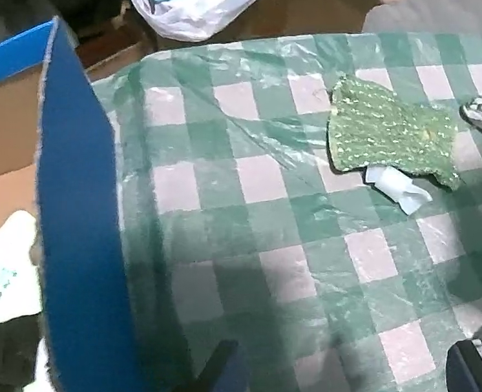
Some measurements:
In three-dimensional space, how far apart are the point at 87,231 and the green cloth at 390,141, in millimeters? about 209 millimetres
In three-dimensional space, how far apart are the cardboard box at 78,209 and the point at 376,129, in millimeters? about 212 millimetres
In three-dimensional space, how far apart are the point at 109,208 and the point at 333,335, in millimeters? about 155 millimetres
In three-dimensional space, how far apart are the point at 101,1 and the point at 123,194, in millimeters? about 665 millimetres
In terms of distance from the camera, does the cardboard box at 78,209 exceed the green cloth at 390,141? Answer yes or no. no
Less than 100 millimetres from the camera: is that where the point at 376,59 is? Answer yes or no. no
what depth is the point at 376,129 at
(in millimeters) about 280 millimetres
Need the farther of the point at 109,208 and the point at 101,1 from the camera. the point at 101,1
